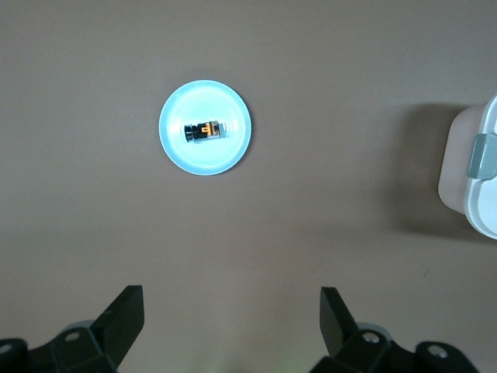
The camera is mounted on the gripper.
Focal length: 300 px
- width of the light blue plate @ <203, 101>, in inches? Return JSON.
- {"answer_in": 7.1}
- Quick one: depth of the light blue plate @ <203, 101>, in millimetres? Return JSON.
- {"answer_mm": 593}
